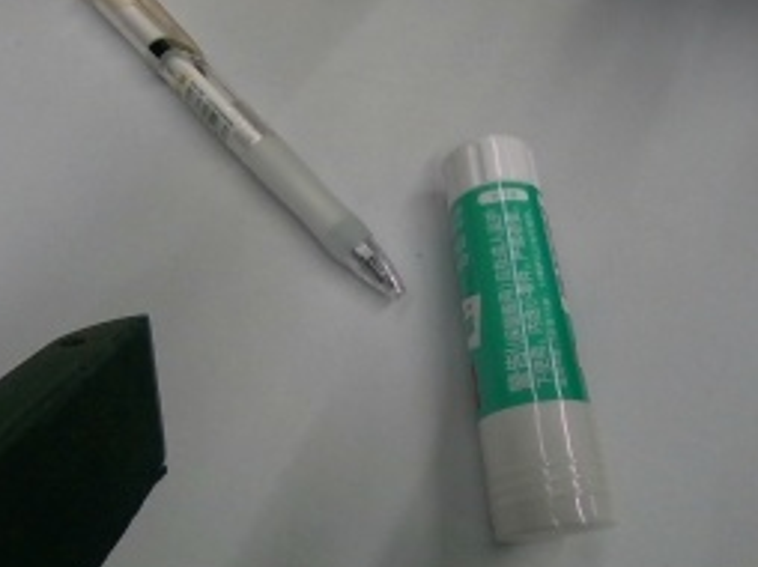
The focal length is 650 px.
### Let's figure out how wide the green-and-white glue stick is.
Approx. 2.3 centimeters

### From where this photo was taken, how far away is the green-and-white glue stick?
Approx. 14.2 centimeters

